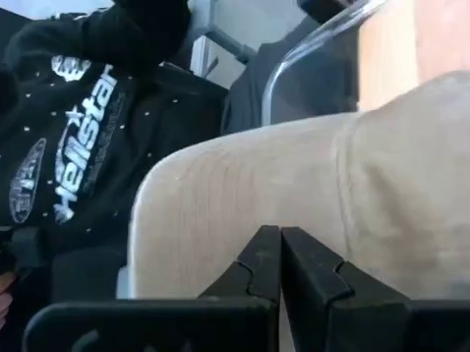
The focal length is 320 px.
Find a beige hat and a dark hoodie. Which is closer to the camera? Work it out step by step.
Beige hat: pixel (417, 182), depth: about 13.6 cm
Dark hoodie: pixel (89, 112), depth: about 67.8 cm
Depths: 13.6 < 67.8
Closer: beige hat
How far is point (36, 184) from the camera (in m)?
0.648
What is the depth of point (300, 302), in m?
0.079
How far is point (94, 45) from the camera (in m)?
0.693
